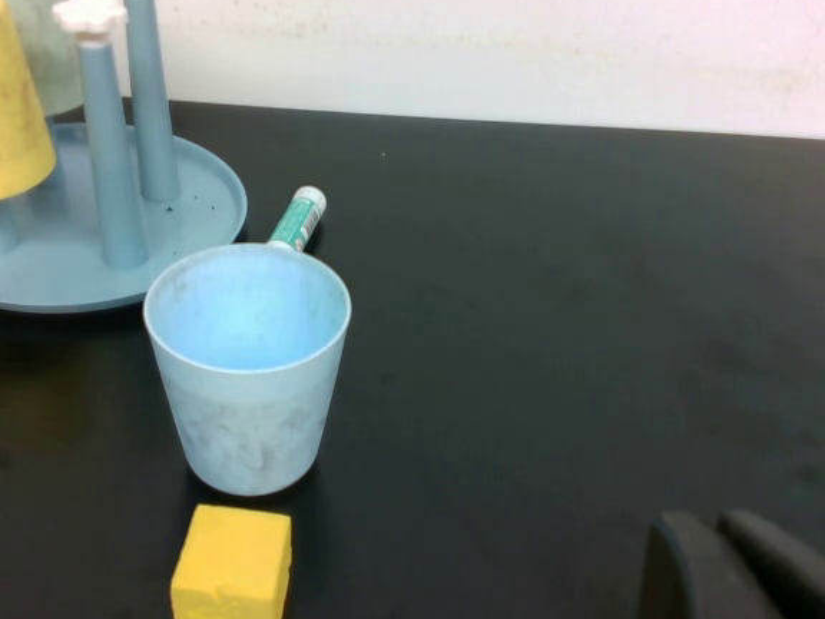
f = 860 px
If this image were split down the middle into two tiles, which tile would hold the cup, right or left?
Left.
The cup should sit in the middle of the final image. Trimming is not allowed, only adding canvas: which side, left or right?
Left.
